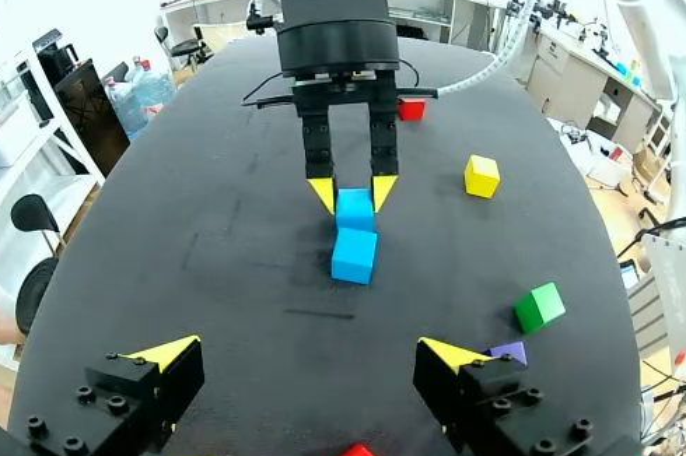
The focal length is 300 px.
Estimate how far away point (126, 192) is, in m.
0.316
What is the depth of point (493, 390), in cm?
5.8
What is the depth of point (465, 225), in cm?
25.6
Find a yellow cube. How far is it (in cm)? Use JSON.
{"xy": [482, 171], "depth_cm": 25.4}
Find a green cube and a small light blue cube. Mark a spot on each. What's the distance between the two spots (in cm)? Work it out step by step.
Green cube: at (541, 305), depth ~ 17.2 cm
Small light blue cube: at (354, 248), depth ~ 21.6 cm
Gap in the image plane ~ 15.4 cm
Depth gap = 21.6 - 17.2 = 4.4 cm
Total distance = sqrt(gap in the image plane**2 + depth gap**2) = sqrt(15.4**2 + 4.4**2) = 16.0 cm
